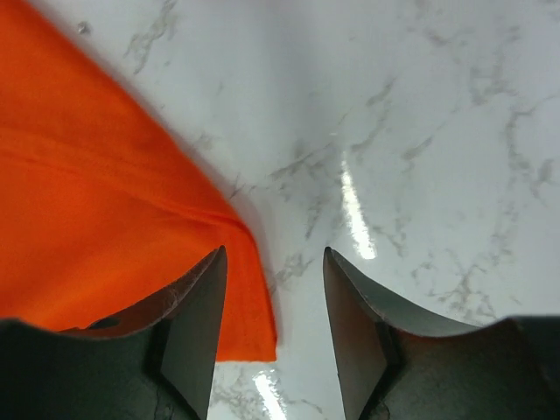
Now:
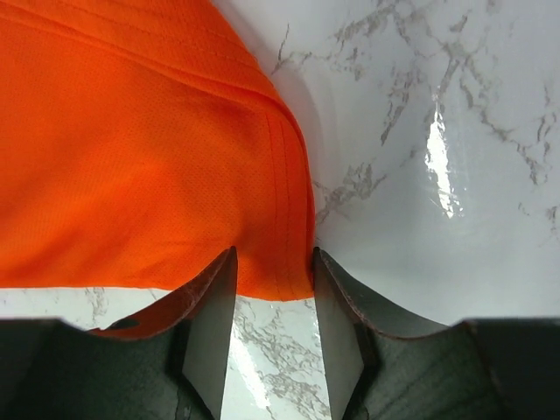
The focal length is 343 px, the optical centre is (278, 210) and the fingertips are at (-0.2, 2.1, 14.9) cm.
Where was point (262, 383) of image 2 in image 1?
out of view
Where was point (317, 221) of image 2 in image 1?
[269, 296]
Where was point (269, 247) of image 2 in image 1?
[237, 318]
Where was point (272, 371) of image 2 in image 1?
out of view
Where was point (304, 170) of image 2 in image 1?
[257, 262]
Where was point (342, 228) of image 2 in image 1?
[287, 299]
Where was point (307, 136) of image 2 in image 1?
[257, 239]
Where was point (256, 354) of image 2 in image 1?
[225, 412]
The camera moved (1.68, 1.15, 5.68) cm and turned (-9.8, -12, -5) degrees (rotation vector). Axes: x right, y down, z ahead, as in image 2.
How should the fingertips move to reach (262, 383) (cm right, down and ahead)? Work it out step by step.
In image 1: out of view, so can't triangulate
Depth by eye ≈ 19.9 cm
Right of the camera = (x − centre x) × depth / focal length = (262 − 278) × 19.9 / 343 = -0.9 cm
Down from the camera = (y − centre y) × depth / focal length = (383 − 210) × 19.9 / 343 = 10.0 cm
Offset = (right, down, depth) − fingertips = (-0.9, 10.0, 19.9) − (-0.2, 2.1, 14.9) = (-0.7, 7.9, 5.0) cm
Would the fingertips close on that exact spot? no
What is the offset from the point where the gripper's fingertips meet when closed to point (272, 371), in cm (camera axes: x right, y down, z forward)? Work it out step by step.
In image 1: out of view, so can't triangulate
Depth by eye ≈ 19.2 cm
Right of the camera = (x − centre x) × depth / focal length = (272 − 278) × 19.2 / 343 = -0.3 cm
Down from the camera = (y − centre y) × depth / focal length = (371 − 210) × 19.2 / 343 = 9.0 cm
Offset = (right, down, depth) − fingertips = (-0.3, 9.0, 19.2) − (-0.2, 2.1, 14.9) = (-0.1, 6.9, 4.3) cm
Would the fingertips close on that exact spot? no
